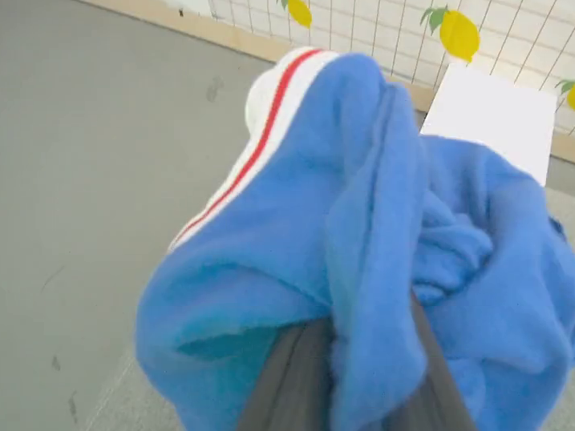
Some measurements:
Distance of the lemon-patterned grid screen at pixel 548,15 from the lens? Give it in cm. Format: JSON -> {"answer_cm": 59.0}
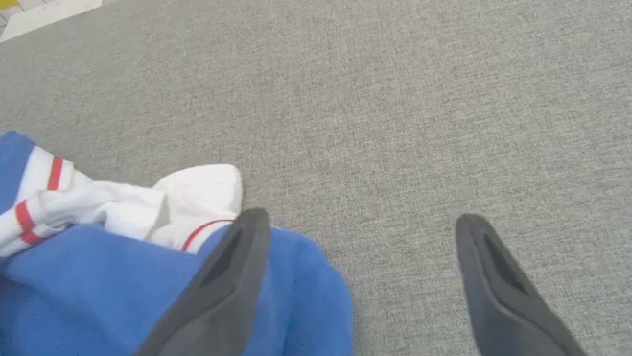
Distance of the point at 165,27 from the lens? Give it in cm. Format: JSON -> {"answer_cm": 32.3}
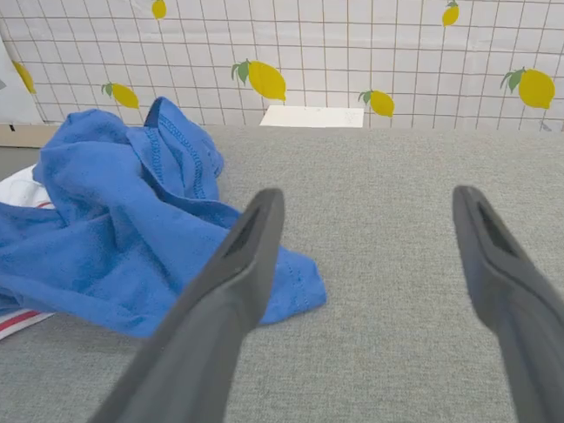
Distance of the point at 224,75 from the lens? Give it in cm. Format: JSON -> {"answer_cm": 94.3}
